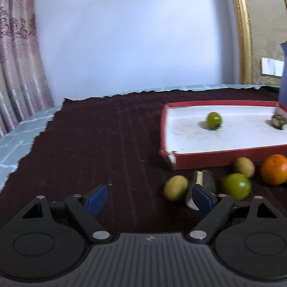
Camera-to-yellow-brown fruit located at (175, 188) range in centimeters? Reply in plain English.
From the lens, the yellow-brown fruit located at (175, 188) is about 17.5 centimeters away.
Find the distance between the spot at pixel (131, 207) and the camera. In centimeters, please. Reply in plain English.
The camera sees the spot at pixel (131, 207) at a depth of 18.5 centimeters.
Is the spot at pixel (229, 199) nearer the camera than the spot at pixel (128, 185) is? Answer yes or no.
Yes.
